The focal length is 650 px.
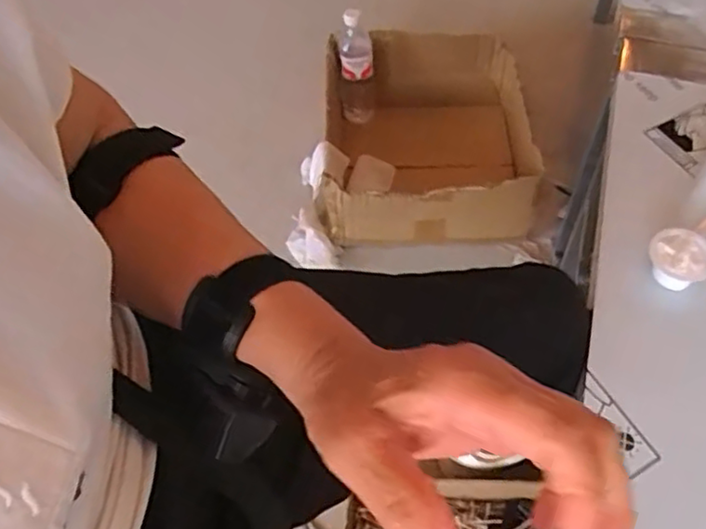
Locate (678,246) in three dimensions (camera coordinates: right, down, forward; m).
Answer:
(0.276, -0.015, 0.526)

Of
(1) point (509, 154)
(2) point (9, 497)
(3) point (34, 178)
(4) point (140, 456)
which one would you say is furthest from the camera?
(1) point (509, 154)

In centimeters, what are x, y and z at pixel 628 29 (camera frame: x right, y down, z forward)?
(32.6, -27.9, 74.2)

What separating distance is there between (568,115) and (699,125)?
23.92 inches

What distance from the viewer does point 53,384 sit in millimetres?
225

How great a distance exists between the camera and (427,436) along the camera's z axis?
234 millimetres

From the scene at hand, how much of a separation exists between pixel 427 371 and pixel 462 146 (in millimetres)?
1058

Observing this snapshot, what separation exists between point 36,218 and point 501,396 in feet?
0.547

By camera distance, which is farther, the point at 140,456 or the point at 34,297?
the point at 140,456

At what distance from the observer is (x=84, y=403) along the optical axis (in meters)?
0.236

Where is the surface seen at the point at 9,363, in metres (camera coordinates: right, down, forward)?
(-0.105, 0.031, 0.213)

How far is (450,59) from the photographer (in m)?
1.284

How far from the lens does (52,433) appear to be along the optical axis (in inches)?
8.71

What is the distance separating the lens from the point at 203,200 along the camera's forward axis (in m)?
0.351

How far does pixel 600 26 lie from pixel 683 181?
104.0 cm

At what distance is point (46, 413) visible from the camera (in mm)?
221

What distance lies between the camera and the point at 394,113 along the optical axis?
1335 mm

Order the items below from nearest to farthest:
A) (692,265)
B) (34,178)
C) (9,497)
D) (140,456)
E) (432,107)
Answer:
(9,497), (34,178), (140,456), (692,265), (432,107)

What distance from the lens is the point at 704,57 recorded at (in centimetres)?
70.0

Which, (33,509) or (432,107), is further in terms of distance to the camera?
(432,107)

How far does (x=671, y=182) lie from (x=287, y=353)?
483 millimetres

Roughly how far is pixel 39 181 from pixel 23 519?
0.354 ft
